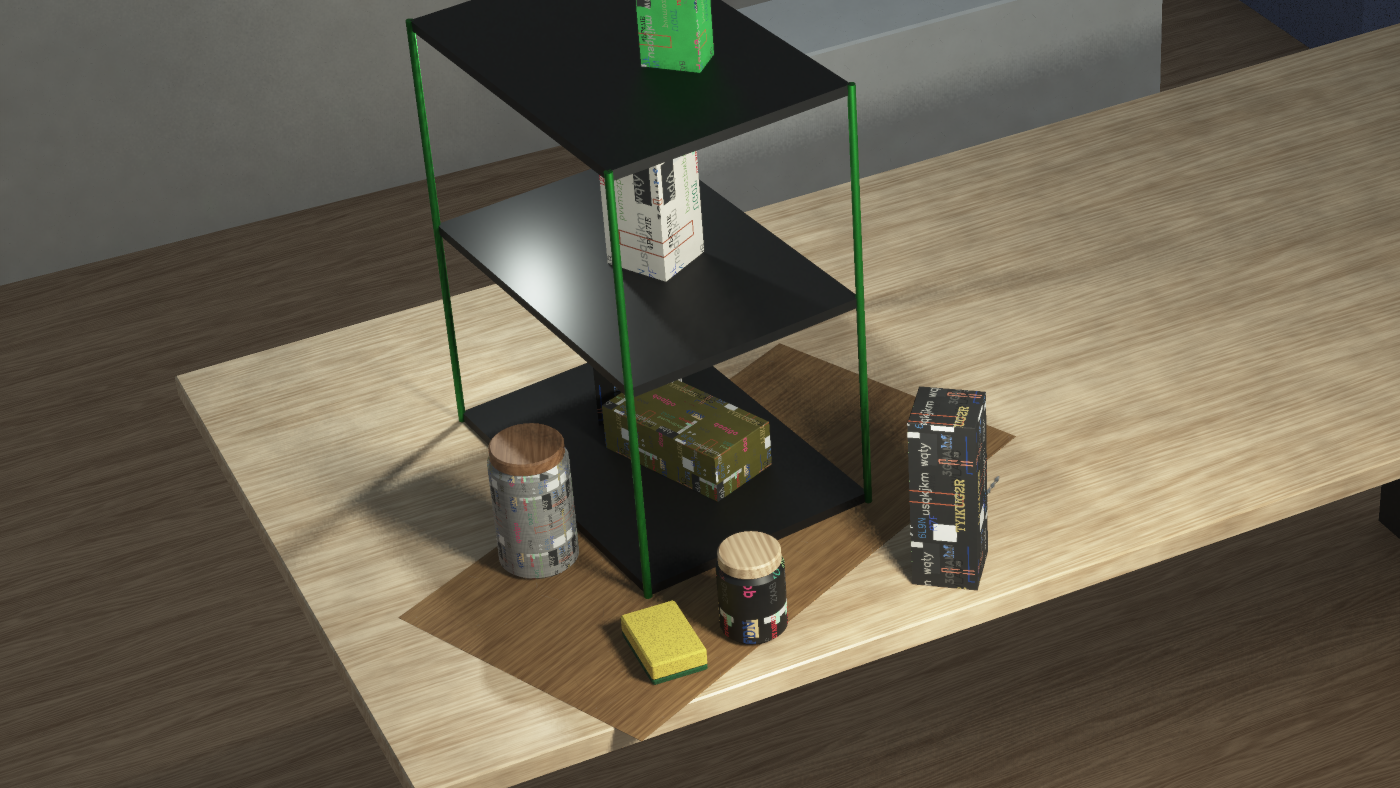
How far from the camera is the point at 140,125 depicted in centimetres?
523.9

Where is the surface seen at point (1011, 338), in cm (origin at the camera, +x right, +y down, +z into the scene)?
(35.7, -6.4, 337.3)

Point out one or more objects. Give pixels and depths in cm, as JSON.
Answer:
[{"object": "sponge", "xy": [664, 642], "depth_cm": 290.9}, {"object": "jar", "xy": [532, 501], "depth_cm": 298.9}]

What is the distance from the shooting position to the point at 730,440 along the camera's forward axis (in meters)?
3.117

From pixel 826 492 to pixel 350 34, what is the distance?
7.972 ft

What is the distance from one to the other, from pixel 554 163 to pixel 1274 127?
2058 mm

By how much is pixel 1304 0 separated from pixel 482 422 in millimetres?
2897

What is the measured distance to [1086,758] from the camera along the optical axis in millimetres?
4044

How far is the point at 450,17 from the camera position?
9.934 ft

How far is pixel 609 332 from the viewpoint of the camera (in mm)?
2962

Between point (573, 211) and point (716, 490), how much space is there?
1.115ft

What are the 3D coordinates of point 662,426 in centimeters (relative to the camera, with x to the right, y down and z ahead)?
(-4.0, 3.5, 314.7)

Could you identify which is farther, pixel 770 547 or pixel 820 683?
pixel 820 683

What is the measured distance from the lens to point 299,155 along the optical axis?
212.21 inches

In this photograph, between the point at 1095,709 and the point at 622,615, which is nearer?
the point at 622,615

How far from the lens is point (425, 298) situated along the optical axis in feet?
16.933

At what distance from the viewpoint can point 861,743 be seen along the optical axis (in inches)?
161.44

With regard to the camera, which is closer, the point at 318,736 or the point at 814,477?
the point at 814,477
